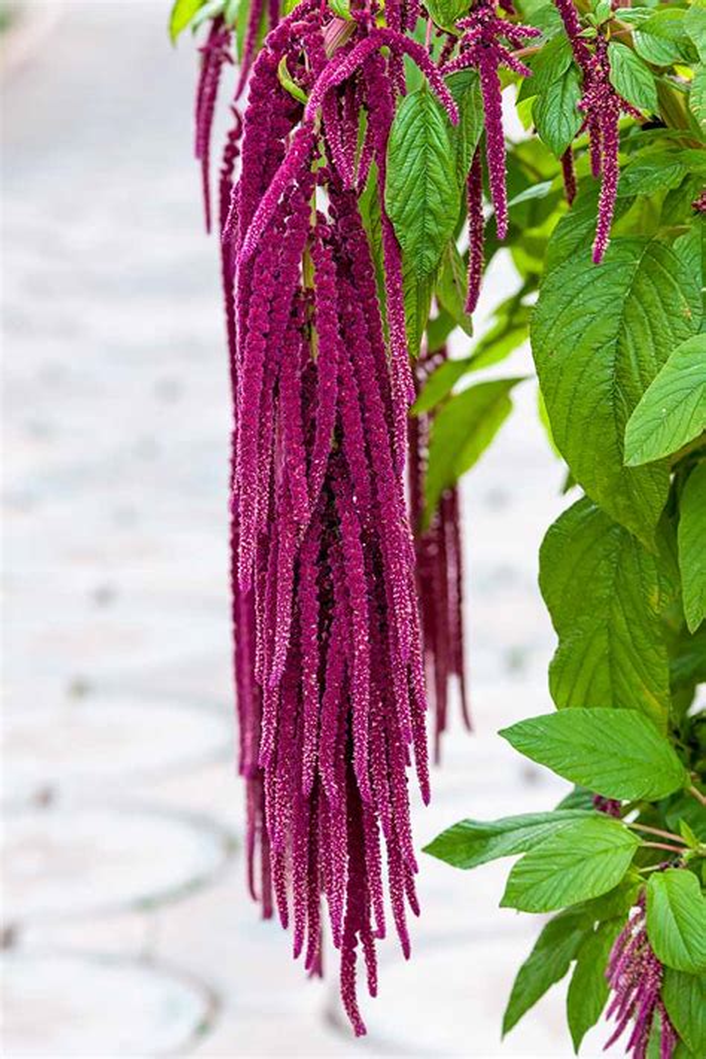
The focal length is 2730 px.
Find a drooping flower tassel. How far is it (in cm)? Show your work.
Location: (320, 514)
Endpoints: (306, 0), (358, 1028)
Apparent size = sqrt((358 - 306)^2 + (1028 - 0)^2) = 1029 px
Actual size ≈ 40.9 cm
Distance = focal length * actual size / apparent size = 2730 * 40.9 / 1029 = 108.5 cm
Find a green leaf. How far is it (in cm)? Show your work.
Location: (611, 364)
Endpoints: (605, 510), (617, 239)
Apparent size = sqrt((617 - 605)^2 + (510 - 239)^2) = 271 px
Actual size ≈ 11.8 cm
Distance = focal length * actual size / apparent size = 2730 * 11.8 / 271 = 118.9 cm
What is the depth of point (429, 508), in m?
1.64
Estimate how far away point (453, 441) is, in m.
1.66
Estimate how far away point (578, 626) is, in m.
1.31
